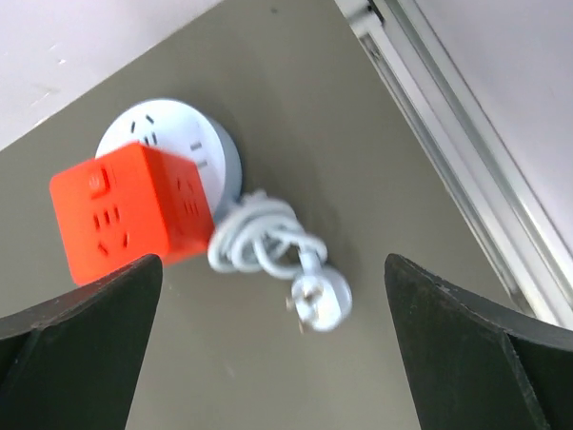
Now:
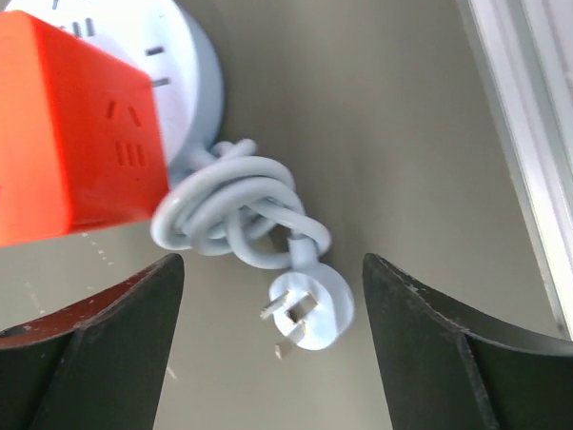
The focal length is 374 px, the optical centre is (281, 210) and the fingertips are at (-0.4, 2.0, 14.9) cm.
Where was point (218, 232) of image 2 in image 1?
[251, 254]
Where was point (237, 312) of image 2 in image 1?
[268, 315]
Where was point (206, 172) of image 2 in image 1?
[237, 213]
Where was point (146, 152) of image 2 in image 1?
[199, 207]
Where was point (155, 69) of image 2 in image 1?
[198, 157]
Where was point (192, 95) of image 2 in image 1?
[222, 169]
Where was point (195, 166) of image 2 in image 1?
[230, 212]
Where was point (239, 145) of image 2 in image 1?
[256, 194]
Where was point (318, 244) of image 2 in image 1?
[319, 254]
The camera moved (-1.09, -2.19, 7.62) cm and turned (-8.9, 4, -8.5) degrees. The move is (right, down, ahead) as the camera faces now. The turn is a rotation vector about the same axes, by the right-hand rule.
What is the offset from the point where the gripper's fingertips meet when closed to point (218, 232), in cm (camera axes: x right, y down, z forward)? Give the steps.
Match in image 1: (251, 254)
Lens distortion: small
Without the rotation = (251, 254) rotated by (8.9, -4, 8.5) degrees = (223, 189)
Disparity in y = 189 - 232 = -43 px
Pixels from centre = 189 - 210 = -21 px
Depth = (focal length * move down - pixels from centre * move ahead) / disparity = (374 * (-2.19) - (-21) * 7.62) / (-43) = (-819.06 - (-160.02)) / (-43) = -659.04 / (-43) = 15.3 cm
Right of the camera = (x - centre x) * depth / focal length = (218 - 281) * 15.3 / 374 = -2.6 cm
Down from the camera = (y - centre y) * depth / focal length = (232 - 210) * 15.3 / 374 = 0.9 cm
Offset = (right, down, depth) - fingertips = (-2.6, 0.9, 15.3) - (-0.4, 2.0, 14.9) = (-2.2, -1.1, 0.4) cm
Is that point where the fingertips would close? maybe
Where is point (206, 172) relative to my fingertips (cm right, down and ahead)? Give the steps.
Match in image 1: (237, 213)
Lens distortion: small
Without the rotation = (237, 213) rotated by (8.9, -4, 8.5) degrees = (214, 146)
Disparity in y = 146 - 172 = -26 px
Pixels from centre = 146 - 210 = -64 px
Depth = (focal length * move down - pixels from centre * move ahead) / disparity = (374 * (-2.19) - (-64) * 7.62) / (-26) = (-819.06 - (-487.68)) / (-26) = -331.38 / (-26) = 12.7 cm
Right of the camera = (x - centre x) * depth / focal length = (206 - 281) * 12.7 / 374 = -2.5 cm
Down from the camera = (y - centre y) * depth / focal length = (172 - 210) * 12.7 / 374 = -1.3 cm
Offset = (right, down, depth) - fingertips = (-2.5, -1.3, 12.7) - (-0.4, 2.0, 14.9) = (-2.1, -3.3, -2.2) cm
Is that point where the fingertips would close? no
